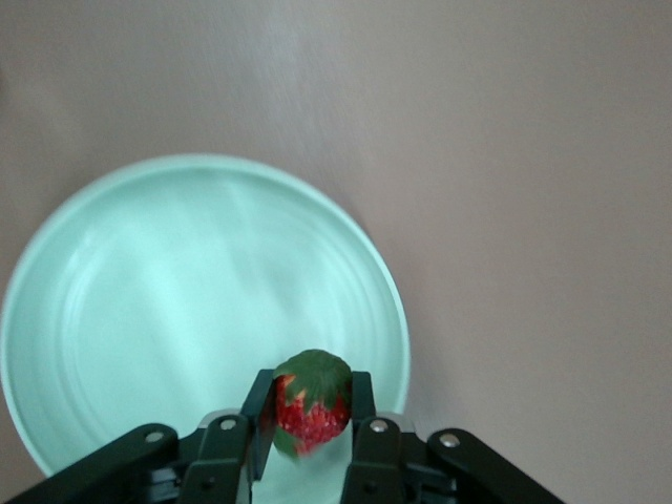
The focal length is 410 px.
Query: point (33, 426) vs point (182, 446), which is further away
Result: point (33, 426)
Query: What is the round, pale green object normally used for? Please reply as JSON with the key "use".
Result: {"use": "holding or serving food"}
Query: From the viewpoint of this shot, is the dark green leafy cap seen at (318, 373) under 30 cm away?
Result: yes
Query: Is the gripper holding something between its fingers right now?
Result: Yes, there is something held between its two fingers.
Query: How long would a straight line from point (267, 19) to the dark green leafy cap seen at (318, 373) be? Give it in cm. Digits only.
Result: 17.9
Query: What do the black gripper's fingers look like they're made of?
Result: Black plastic or coated metal
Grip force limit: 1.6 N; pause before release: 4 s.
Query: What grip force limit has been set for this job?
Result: 1.6 N
